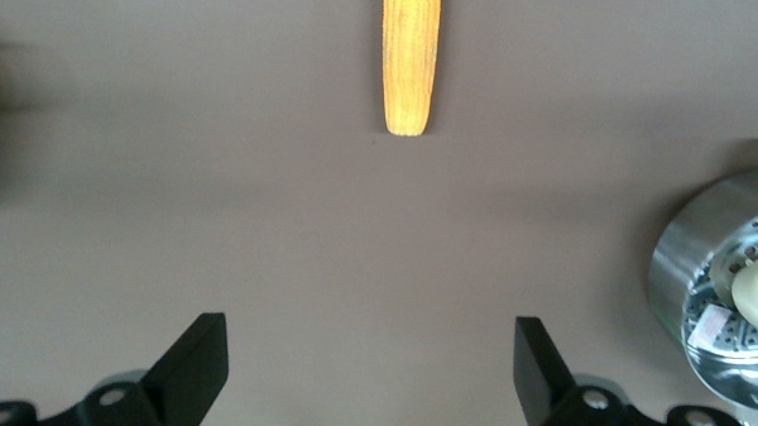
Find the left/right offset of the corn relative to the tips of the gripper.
right 0.017 metres
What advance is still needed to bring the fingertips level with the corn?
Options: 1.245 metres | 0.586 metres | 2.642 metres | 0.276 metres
0.276 metres
